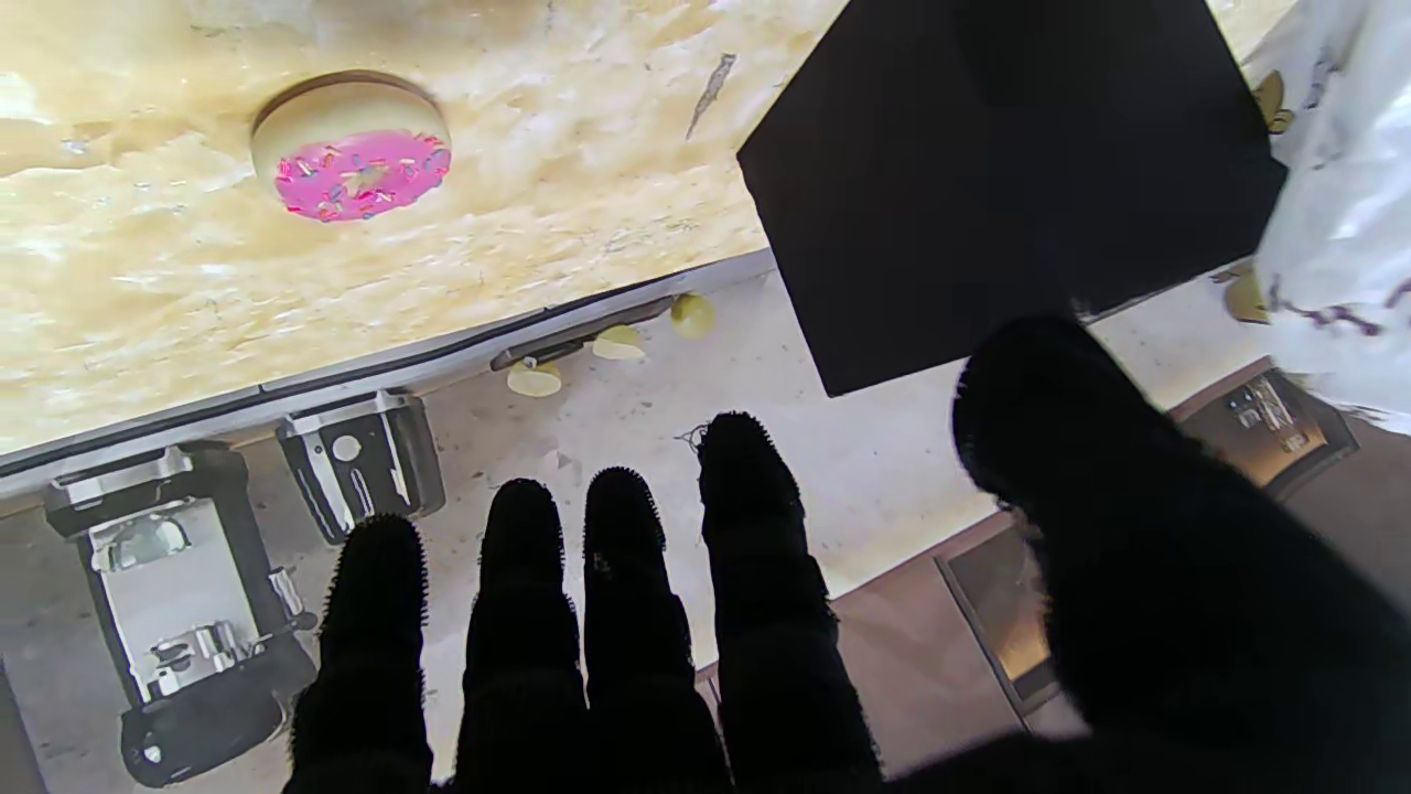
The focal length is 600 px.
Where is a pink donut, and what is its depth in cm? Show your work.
Location: (355, 178)
Endpoints: (280, 195), (450, 155)
Span in pixels = √((450 − 280)² + (195 − 155)²) = 175 px
Actual span ≈ 5.5 cm
Distance = focal length × actual span / span in pixels = 600 × 5.5 / 175 = 18.9 cm
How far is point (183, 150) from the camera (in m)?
0.187
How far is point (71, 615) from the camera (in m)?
0.384
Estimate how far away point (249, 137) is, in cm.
19.2
